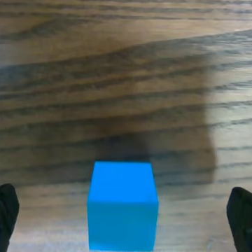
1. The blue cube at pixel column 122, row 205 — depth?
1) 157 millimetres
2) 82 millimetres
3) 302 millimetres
2)
